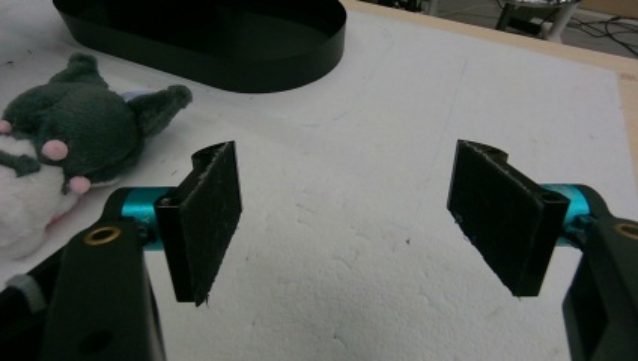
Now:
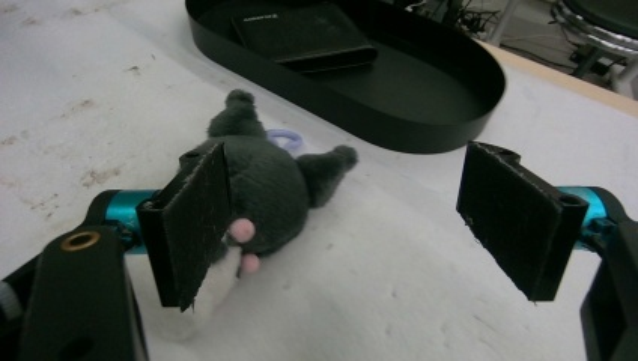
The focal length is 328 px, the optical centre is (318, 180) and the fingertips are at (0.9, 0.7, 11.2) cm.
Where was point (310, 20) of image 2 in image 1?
out of view
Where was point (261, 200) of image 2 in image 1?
[71, 124]
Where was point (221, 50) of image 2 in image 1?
[94, 35]
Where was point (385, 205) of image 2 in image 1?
[232, 135]
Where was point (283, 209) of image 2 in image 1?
[98, 132]
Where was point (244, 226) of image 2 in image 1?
[54, 145]
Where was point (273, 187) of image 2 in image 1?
[85, 114]
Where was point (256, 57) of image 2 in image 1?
[121, 34]
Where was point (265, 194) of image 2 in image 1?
[76, 120]
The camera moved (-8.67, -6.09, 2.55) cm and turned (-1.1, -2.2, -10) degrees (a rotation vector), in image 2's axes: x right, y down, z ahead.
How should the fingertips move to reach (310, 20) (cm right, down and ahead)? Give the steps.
In image 1: out of view, so can't triangulate
Estimated depth ≈ 31.2 cm
Right of the camera = (x − centre x) × depth / focal length = (310 − 318) × 31.2 / 328 = -0.8 cm
Down from the camera = (y − centre y) × depth / focal length = (20 − 180) × 31.2 / 328 = -15.2 cm
Offset = (right, down, depth) − fingertips = (-0.8, -15.2, 31.2) − (0.9, 0.7, 11.2) = (-1.7, -15.9, 20.0) cm
Between the fingers? no
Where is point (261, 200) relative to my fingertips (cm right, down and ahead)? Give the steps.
In image 1: (71, 124)
Lens distortion: small
With the camera's turn undone = (71, 124) rotated by (1.1, 2.2, 10) degrees = (103, 79)
Parallax in x = 103 − 261 = -158 px
Pixels from centre = 103 − 318 = -215 px
Depth = (focal length × move right − pixels from centre × move ahead) / parallax = (328 × (-8.67) − (-215) × 2.55) / (-158) = (-2843.76 − (-548.25)) / (-158) = -2295.51 / (-158) = 14.5 cm
Right of the camera = (x − centre x) × depth / focal length = (261 − 318) × 14.5 / 328 = -2.5 cm
Down from the camera = (y − centre y) × depth / focal length = (200 − 180) × 14.5 / 328 = 0.9 cm
Offset = (right, down, depth) − fingertips = (-2.5, 0.9, 14.5) − (0.9, 0.7, 11.2) = (-3.4, 0.2, 3.3) cm
Between the fingers? no
